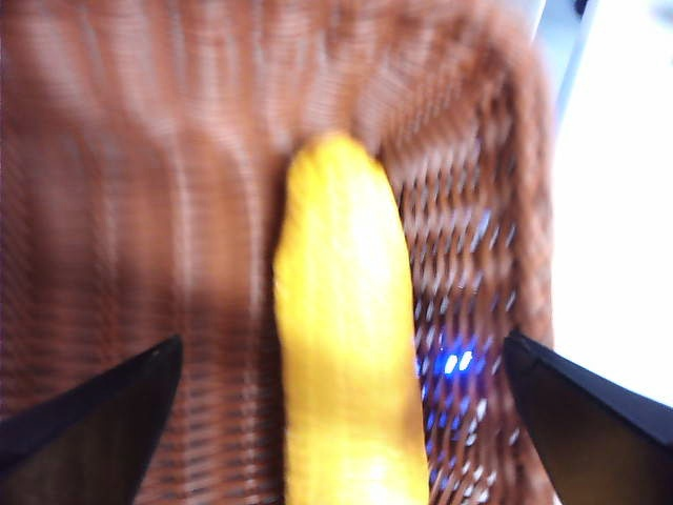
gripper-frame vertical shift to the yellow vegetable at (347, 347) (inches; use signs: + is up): -1.2
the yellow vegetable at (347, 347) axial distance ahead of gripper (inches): 2.0
